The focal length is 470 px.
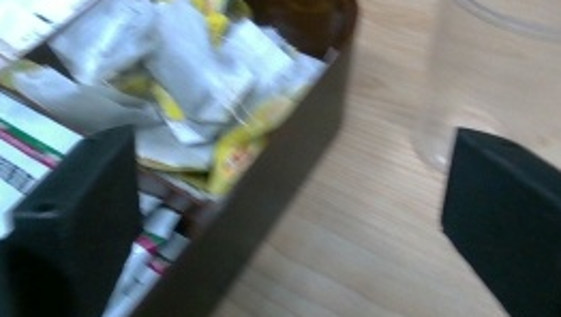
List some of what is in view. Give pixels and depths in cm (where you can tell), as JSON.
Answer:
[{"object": "yellow-and-white sachets", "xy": [198, 41], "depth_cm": 19.1}, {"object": "clear cup", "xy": [540, 18]}]

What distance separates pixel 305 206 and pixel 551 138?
0.12 metres

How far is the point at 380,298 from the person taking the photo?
18.9 cm

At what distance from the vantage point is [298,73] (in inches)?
7.50

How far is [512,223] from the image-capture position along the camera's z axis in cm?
8.0

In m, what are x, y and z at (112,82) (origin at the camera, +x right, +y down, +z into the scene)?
(-0.069, -0.031, 0.184)

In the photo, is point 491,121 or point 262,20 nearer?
point 491,121

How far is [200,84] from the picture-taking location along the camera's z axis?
7.29 inches

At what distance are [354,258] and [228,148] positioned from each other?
7.0 centimetres

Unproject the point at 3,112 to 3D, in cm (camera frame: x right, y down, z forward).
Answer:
(-11.5, -1.9, 18.4)

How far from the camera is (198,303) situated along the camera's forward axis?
0.529 feet

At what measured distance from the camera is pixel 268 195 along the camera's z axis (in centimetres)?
18.0

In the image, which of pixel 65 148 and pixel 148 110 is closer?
pixel 65 148

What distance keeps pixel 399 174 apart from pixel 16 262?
18.3 cm

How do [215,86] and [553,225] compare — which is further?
[215,86]

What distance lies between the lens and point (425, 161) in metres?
0.22

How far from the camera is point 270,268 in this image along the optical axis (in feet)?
0.64

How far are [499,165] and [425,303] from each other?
0.12m
